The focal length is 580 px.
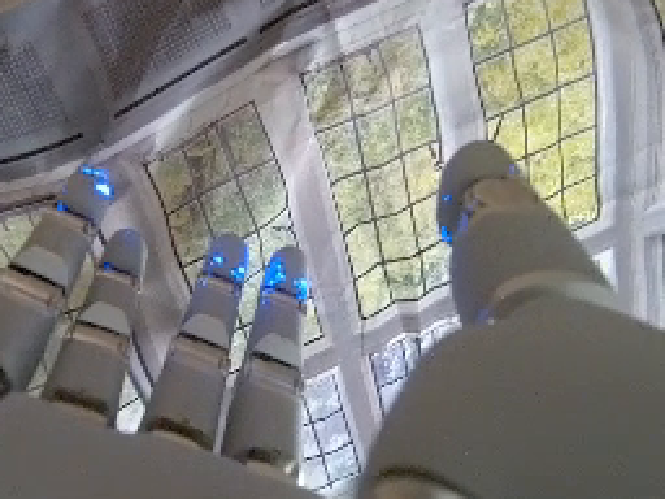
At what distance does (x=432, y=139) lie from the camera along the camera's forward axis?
0.817 meters

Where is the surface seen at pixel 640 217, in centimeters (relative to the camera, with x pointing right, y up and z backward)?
(45.7, 4.0, -100.0)

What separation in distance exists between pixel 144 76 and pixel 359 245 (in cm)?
35.8

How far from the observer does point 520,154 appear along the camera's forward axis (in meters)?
0.874

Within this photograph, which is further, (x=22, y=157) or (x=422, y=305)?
(x=422, y=305)

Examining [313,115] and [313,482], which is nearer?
[313,115]

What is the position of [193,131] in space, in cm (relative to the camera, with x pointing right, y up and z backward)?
(-18.3, 14.0, -73.8)

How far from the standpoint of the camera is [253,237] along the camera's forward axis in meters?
0.746

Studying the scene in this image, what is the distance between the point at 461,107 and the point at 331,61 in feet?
0.621

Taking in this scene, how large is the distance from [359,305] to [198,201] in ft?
0.941

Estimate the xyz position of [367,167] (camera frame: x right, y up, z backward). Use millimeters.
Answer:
(39, 98, -797)

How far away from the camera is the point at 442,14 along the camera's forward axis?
0.781 meters

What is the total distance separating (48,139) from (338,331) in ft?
1.584

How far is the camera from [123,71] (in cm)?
70.9

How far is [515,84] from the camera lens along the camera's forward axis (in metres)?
0.839

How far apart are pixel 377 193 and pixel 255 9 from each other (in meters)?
0.270

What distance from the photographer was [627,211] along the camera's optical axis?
3.243 ft

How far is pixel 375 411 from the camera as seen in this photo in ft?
3.148

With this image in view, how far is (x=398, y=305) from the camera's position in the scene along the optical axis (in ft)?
2.957

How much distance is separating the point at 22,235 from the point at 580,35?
77.1 cm
